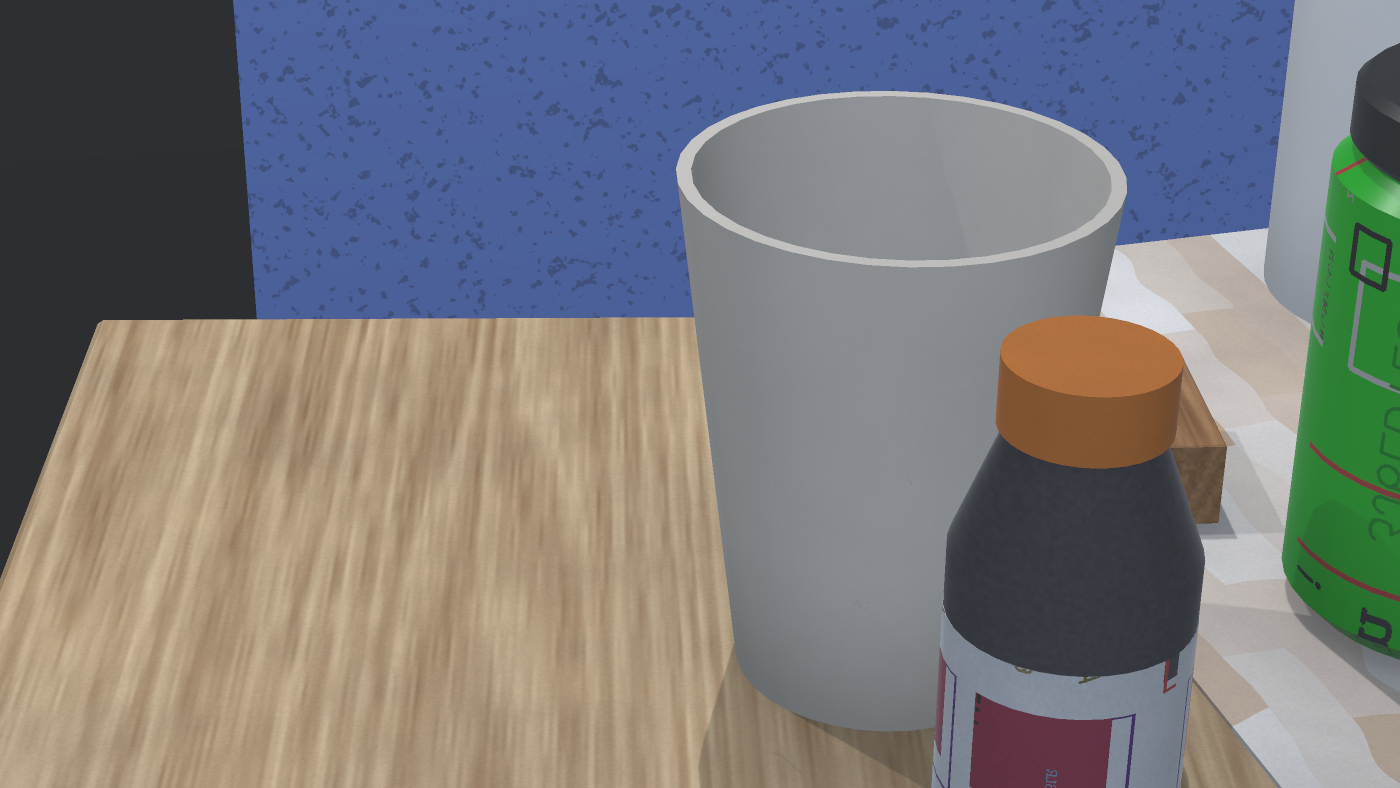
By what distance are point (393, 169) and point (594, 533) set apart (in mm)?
492

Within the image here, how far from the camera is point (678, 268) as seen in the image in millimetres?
1118

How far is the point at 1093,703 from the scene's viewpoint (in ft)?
1.477

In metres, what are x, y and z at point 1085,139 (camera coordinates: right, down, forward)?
(0.079, -0.052, 0.550)

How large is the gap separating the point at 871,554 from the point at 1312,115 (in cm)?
24.1

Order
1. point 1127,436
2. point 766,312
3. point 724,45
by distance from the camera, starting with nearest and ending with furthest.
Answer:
point 1127,436
point 766,312
point 724,45

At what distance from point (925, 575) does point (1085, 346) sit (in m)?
0.100

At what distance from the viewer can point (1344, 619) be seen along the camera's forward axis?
580 millimetres

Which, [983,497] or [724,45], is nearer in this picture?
[983,497]

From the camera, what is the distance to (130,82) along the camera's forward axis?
2.949 m

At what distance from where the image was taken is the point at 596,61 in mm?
1075

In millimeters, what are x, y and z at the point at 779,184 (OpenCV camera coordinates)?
(17, -44, 570)

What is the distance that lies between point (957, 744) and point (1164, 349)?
0.078 m

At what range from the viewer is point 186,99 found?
2906 mm

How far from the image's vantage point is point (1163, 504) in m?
0.445

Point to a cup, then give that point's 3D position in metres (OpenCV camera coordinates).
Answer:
[870, 361], at (0.032, -0.006, 0.507)

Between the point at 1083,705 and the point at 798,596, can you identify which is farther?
the point at 798,596

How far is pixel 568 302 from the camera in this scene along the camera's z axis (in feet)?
3.688
